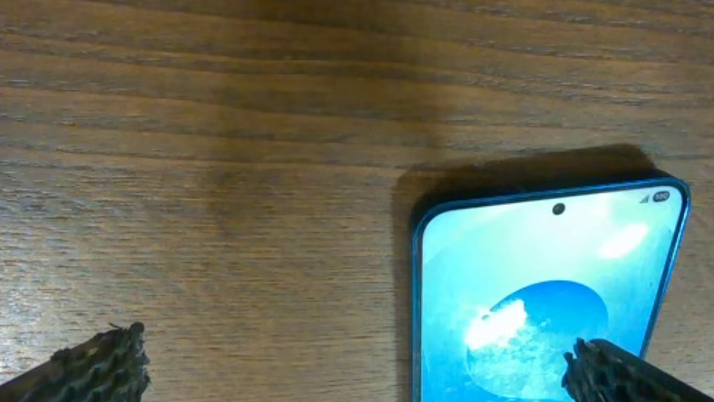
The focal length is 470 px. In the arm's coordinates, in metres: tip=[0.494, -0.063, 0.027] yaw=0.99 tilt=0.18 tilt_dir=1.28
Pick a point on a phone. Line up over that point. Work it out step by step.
Phone: pixel (541, 265)
Spot straight below the gripper: (342, 271)
Error right in the image ≈ 0.052 m
Error up in the image ≈ 0.002 m
Image right, in the arm's axes = (cos(yaw), sin(yaw)) = (cos(0.99), sin(0.99)) = (0.549, 0.836)
Image up, in the arm's axes = (-sin(yaw), cos(yaw)) = (-0.836, 0.549)
Move = error right × image right + error up × image up = 0.052 × (0.549, 0.836) + 0.002 × (-0.836, 0.549) = (0.027, 0.045) m
New position = tip + move = (0.494, -0.063) + (0.027, 0.045) = (0.521, -0.018) m
Distance to move = √(0.027² + 0.045²) = 0.052 m
Lined up before the move (within 0.02 m)? 0.052 ≥ 0.02, so no
